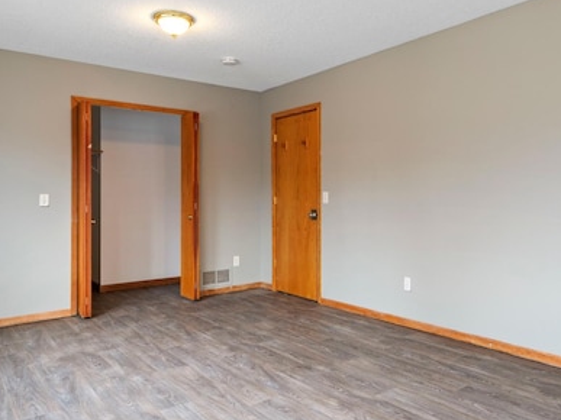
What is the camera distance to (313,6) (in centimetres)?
328

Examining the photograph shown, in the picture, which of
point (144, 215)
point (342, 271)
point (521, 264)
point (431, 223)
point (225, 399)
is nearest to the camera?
point (225, 399)

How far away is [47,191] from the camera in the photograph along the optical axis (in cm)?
447

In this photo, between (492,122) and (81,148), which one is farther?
(81,148)

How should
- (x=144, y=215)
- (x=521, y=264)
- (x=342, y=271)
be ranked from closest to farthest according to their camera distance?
1. (x=521, y=264)
2. (x=342, y=271)
3. (x=144, y=215)

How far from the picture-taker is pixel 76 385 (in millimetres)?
2898

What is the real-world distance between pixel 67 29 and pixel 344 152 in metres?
2.69

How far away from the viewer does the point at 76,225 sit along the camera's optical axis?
457cm

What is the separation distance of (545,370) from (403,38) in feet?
9.18

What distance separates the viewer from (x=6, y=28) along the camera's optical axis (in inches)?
147

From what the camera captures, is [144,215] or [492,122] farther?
[144,215]

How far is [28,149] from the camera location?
4.37 metres

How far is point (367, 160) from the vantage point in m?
4.47

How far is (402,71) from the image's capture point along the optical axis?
161 inches

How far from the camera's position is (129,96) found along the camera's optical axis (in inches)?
194

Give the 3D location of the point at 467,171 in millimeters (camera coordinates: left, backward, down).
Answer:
(-1474, -3577, -305)

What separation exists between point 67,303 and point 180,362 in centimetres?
188

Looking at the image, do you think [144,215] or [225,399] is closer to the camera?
[225,399]

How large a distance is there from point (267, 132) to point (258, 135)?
0.48ft

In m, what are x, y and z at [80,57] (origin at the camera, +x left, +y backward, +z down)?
(1.90, -4.48, -1.46)

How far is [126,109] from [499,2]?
3.96 m

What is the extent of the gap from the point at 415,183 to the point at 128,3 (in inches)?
104

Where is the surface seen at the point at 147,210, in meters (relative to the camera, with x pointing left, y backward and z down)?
(1.72, -6.11, 0.00)
